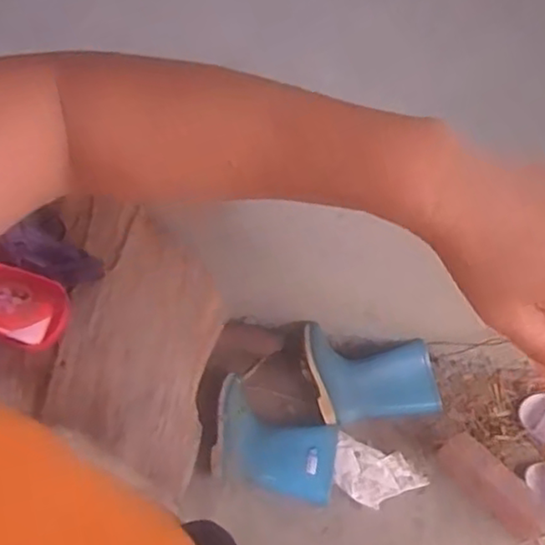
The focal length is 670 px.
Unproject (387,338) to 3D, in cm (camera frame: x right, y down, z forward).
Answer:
(24.3, 14.0, 141.6)

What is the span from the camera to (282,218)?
118.5 cm

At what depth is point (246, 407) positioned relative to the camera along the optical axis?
135.3 cm

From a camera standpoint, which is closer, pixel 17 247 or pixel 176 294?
pixel 17 247

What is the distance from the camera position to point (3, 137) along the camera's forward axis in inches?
11.18

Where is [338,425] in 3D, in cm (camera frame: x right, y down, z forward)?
(13.2, 30.8, 134.4)

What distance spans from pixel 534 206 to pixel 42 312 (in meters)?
0.681

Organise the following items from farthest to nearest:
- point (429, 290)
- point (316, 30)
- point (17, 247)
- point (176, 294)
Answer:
point (429, 290), point (176, 294), point (17, 247), point (316, 30)

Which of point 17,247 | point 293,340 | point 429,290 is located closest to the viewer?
point 17,247

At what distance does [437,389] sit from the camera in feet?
4.492

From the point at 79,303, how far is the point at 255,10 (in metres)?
0.446

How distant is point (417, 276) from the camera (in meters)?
1.280

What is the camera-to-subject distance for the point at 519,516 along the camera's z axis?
124.7cm

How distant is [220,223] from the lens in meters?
1.194

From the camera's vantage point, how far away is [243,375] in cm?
142.6

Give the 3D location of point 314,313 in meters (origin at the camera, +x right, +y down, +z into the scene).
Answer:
(0.088, 0.086, 1.394)

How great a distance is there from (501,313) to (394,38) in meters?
0.578

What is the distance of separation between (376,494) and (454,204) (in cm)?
111.9

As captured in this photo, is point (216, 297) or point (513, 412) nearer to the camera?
point (216, 297)

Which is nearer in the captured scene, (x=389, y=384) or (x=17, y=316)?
(x=17, y=316)

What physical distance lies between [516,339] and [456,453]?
998mm

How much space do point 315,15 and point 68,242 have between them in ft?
1.453

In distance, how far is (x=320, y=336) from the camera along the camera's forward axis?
1409 millimetres
